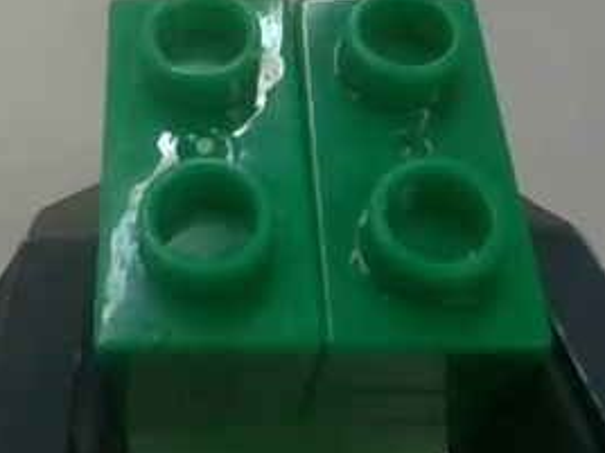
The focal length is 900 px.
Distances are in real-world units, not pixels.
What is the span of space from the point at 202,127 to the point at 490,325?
2.7 centimetres

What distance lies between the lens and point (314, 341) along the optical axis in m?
0.07

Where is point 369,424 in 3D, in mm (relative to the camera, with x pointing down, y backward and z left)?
(17, -80, -5)

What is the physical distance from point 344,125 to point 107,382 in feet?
0.09

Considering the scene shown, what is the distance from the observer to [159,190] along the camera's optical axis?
67 millimetres

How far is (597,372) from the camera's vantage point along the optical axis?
68 mm

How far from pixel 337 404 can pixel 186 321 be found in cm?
1.7

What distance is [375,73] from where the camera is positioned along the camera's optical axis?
75 mm

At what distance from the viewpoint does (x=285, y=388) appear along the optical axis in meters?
0.07

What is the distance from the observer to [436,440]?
0.08m

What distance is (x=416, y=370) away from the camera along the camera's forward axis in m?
0.07

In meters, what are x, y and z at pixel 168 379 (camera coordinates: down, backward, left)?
(0.012, -0.070, 0.011)

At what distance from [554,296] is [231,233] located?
2.6cm

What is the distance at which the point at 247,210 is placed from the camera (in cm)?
7.0

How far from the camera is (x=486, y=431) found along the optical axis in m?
0.08

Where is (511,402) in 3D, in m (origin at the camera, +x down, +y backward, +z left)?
(0.014, -0.075, -0.016)

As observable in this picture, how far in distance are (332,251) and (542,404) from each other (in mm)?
19
